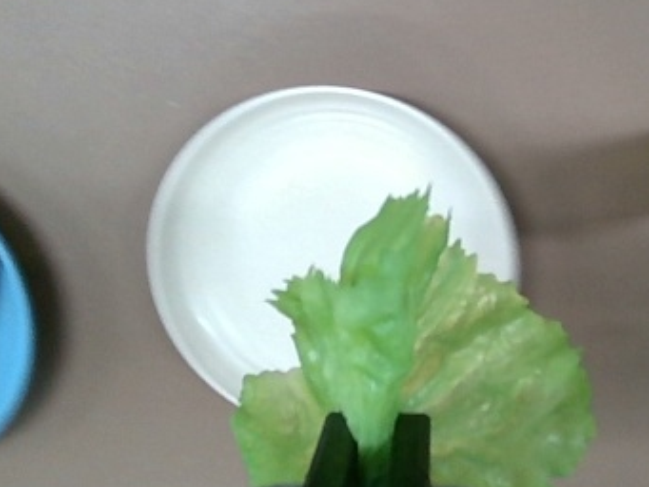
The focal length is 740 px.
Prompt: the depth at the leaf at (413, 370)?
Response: 0.157m

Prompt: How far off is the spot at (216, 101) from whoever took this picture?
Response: 0.425m

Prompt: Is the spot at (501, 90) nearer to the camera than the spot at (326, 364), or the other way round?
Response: the spot at (326, 364)

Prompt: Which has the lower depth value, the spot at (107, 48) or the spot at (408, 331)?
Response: the spot at (408, 331)

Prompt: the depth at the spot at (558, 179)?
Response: 0.401m

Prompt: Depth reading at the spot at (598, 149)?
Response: 0.392m

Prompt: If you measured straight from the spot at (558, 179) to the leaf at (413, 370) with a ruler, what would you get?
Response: 0.276m

